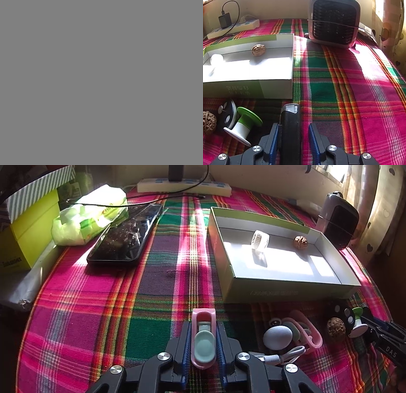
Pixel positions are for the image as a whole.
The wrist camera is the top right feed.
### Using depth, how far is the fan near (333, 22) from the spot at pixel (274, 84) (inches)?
About 7.5 inches.

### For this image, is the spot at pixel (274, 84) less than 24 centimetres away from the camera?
yes

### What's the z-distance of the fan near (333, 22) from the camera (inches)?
It's about 8.8 inches away.

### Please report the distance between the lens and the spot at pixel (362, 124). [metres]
Depth: 0.130 metres.

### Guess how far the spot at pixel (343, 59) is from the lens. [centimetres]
Approximately 23.8 centimetres.

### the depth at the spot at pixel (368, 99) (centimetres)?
Estimated at 16.1 centimetres.

